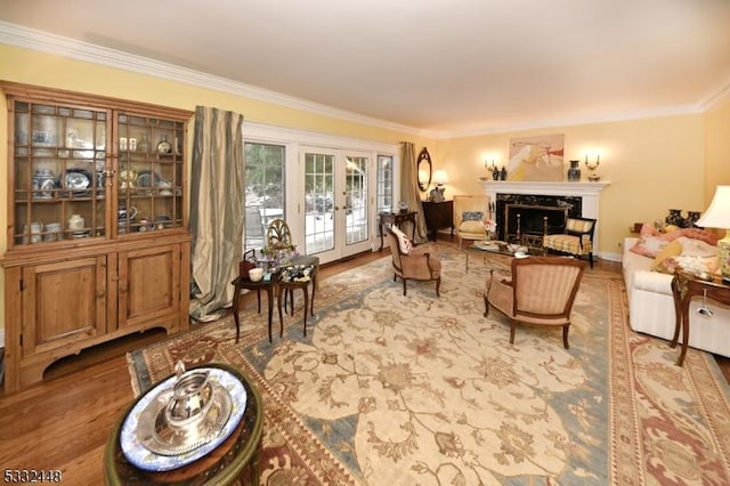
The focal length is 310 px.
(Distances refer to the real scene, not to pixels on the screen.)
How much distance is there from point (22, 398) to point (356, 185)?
512 centimetres

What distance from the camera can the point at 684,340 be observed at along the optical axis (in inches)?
99.5

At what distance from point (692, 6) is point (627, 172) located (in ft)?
13.5

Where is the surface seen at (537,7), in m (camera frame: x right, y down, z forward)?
(1.25, -1.70, 2.21)

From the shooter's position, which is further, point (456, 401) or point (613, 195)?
point (613, 195)

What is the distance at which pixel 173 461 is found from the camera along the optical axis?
112 centimetres

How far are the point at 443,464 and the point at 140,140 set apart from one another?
3740 mm

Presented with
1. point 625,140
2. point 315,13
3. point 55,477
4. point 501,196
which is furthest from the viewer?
point 501,196

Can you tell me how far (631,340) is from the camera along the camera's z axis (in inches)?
116

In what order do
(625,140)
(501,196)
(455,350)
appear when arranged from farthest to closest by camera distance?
(501,196)
(625,140)
(455,350)

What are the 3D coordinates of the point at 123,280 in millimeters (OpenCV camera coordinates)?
(-2158, 332, 2740)

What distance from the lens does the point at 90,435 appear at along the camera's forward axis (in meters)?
1.86

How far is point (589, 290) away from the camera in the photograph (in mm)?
4285

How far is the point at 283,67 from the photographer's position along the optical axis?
3406mm

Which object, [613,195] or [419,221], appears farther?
[419,221]

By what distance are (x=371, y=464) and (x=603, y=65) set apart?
172 inches

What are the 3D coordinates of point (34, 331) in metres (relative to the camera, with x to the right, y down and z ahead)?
(-2.52, 0.67, 2.33)

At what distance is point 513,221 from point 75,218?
727 centimetres

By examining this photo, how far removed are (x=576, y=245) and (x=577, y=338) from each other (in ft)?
8.83

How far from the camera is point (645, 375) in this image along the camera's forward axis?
2.41 m

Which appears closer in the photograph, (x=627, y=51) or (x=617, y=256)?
(x=627, y=51)

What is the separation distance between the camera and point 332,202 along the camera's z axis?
18.5 feet

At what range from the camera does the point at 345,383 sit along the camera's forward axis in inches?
91.1
